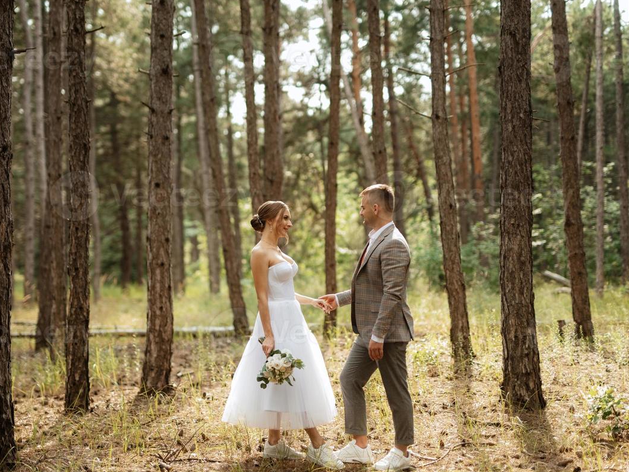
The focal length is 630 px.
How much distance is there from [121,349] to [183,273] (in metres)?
14.4

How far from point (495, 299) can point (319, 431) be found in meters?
8.81

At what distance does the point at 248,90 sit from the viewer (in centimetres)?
1203

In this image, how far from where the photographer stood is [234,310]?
12.4 m

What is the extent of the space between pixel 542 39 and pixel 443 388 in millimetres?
15507

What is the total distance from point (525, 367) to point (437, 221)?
1454 centimetres

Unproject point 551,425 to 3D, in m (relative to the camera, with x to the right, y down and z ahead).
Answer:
(2.23, 1.78, 6.16)

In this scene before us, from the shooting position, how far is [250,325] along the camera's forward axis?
43.2 feet

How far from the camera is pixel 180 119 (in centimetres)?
2507

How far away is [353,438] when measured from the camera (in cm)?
581

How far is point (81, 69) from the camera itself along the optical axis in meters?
6.97

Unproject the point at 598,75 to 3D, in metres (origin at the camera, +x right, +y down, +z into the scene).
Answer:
(6.51, -3.71, 14.81)

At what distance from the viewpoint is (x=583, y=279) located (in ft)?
31.8

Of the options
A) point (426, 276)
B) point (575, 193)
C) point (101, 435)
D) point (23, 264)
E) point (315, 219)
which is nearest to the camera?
point (101, 435)

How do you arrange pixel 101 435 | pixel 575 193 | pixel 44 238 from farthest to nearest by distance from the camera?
1. pixel 44 238
2. pixel 575 193
3. pixel 101 435

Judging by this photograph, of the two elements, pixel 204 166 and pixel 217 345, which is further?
pixel 204 166

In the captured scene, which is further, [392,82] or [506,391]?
[392,82]

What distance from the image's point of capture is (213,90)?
12520 mm

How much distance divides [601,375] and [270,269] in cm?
446

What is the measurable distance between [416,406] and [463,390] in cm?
77

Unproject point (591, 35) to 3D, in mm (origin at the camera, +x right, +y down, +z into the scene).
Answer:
(8076, -5864, 18759)

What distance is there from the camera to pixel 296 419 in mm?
5282

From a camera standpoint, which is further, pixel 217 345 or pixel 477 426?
pixel 217 345
